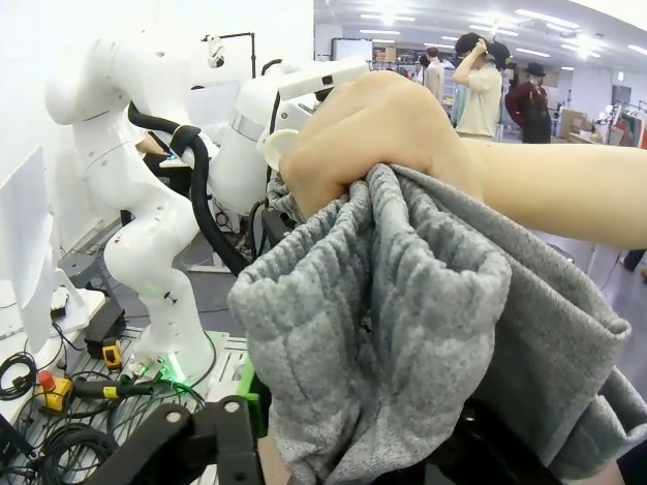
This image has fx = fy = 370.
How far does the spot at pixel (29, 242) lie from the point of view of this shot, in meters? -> 0.690 m.
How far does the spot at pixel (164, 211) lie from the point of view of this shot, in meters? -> 0.694 m.
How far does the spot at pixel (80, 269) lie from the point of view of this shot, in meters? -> 1.864 m.
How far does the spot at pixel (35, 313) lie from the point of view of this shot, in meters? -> 0.618 m.
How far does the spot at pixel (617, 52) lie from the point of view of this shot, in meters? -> 4.394 m.
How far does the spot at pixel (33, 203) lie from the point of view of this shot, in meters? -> 0.775 m.
